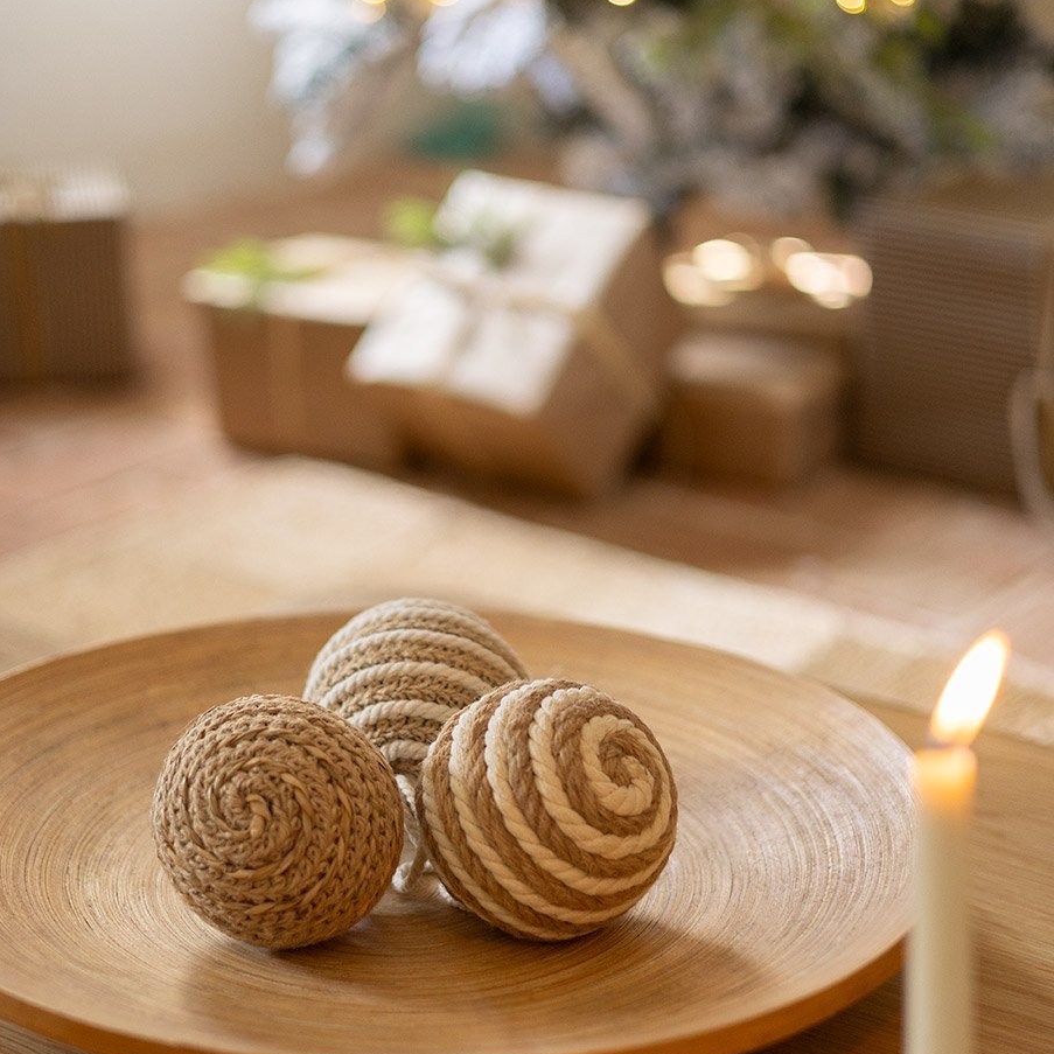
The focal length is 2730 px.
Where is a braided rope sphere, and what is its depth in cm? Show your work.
Position in the image: (546, 808)
Opposite edges: (446, 727), (644, 888)
Span in pixels = √((644 − 446)² + (888 − 727)²) = 255 px
Real span ≈ 8.5 cm
Depth = focal length × real span / span in pixels = 2730 × 8.5 / 255 = 91.0 cm
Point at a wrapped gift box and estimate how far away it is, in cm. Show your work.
Position in the image: (528, 339)
Opposite edges: (451, 461), (619, 199)
Span in pixels = √((619 − 451)² + (461 − 199)²) = 311 px
Real span ≈ 20.5 cm
Depth = focal length × real span / span in pixels = 2730 × 20.5 / 311 = 180.0 cm
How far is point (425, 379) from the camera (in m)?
1.782
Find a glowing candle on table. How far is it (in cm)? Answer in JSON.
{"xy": [946, 998], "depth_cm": 75.8}
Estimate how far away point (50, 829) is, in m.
0.975
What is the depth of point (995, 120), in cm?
187.6
